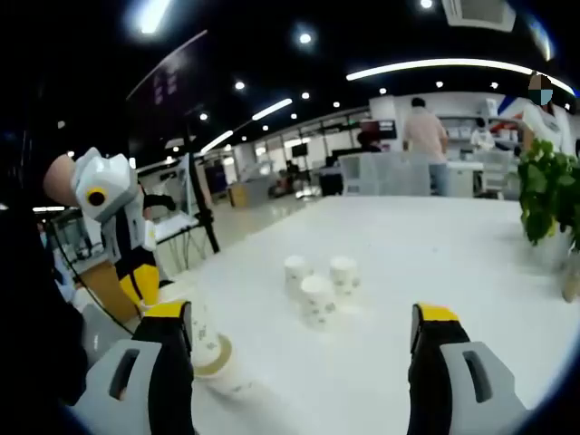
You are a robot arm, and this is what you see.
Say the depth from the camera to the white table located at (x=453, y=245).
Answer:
Around 41 cm
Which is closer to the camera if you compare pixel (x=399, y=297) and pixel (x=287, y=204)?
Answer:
Pixel (x=399, y=297)
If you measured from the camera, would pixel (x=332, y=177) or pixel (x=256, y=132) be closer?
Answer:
Pixel (x=332, y=177)
